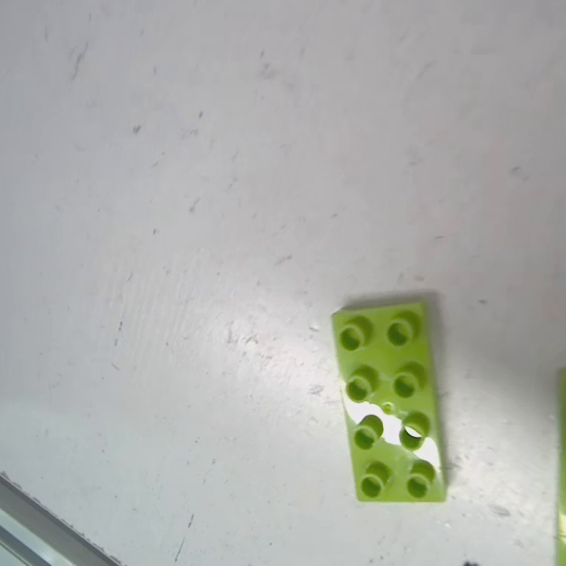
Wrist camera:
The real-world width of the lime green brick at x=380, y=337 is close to 3 cm.
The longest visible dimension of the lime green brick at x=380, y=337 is 6 cm.
